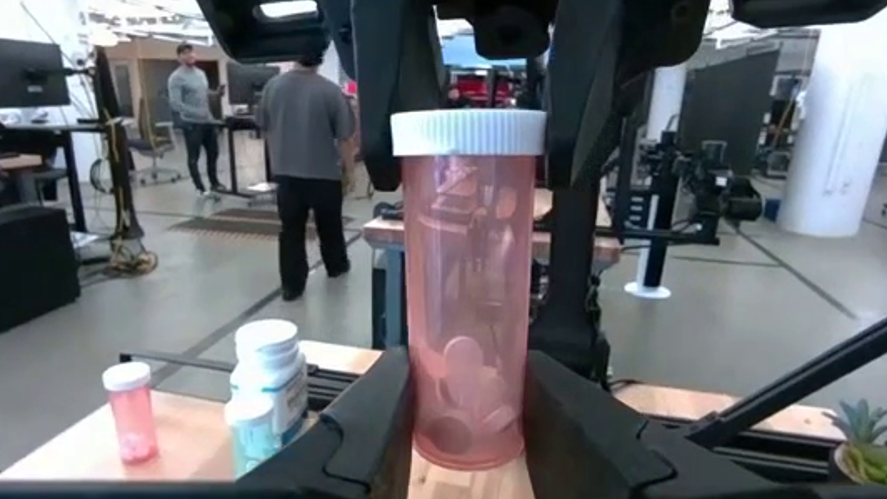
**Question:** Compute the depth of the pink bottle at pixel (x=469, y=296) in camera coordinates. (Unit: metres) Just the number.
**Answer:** 0.091

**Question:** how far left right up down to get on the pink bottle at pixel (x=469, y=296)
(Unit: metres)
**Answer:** left: 0.003 and up: 0.022

